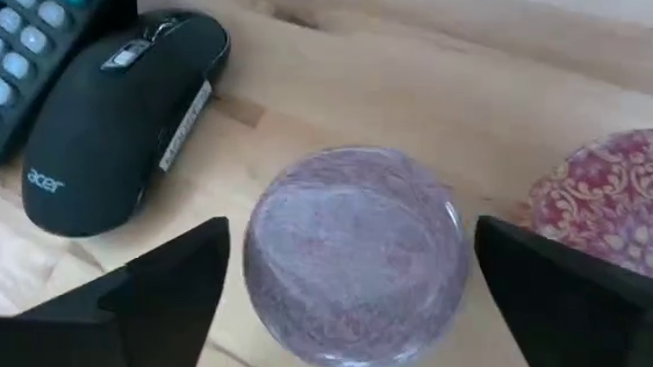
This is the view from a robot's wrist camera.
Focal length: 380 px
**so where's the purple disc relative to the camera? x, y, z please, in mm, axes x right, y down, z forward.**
(8, 20, 97)

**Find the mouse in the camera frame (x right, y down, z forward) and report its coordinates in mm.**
(-83, -24, 151)

